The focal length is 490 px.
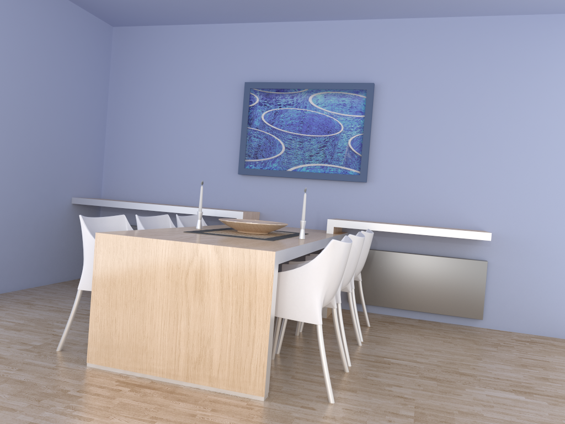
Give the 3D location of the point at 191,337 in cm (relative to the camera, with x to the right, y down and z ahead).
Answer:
(-46, 63, 244)

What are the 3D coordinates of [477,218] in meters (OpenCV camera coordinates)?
(1.70, 0.06, 4.26)

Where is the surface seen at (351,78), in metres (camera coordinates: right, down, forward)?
(0.65, -1.25, 4.56)

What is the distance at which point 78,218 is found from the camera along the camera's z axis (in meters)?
4.98

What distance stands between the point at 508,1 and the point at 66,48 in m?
3.93

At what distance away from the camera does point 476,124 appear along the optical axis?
4263 millimetres

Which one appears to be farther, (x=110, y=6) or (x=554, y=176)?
(x=110, y=6)

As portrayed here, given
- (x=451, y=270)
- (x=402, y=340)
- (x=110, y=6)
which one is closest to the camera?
(x=402, y=340)

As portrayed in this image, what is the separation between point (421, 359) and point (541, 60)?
274cm

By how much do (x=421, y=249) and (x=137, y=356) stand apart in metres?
2.76

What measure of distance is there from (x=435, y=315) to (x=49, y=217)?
3665mm

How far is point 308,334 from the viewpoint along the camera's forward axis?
3.59 metres

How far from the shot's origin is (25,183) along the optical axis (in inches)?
169

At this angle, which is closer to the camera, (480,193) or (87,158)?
(480,193)

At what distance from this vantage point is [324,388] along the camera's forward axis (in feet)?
8.41

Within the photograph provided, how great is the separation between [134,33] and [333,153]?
2.54 meters

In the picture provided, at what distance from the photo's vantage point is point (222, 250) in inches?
94.4

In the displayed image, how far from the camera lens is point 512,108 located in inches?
165

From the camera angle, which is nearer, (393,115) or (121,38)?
(393,115)

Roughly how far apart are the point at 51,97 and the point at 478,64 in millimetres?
3849

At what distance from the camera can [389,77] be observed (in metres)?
4.47

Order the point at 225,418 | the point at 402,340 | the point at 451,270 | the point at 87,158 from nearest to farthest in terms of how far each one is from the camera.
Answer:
the point at 225,418 < the point at 402,340 < the point at 451,270 < the point at 87,158

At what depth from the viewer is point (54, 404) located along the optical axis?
2.13 meters
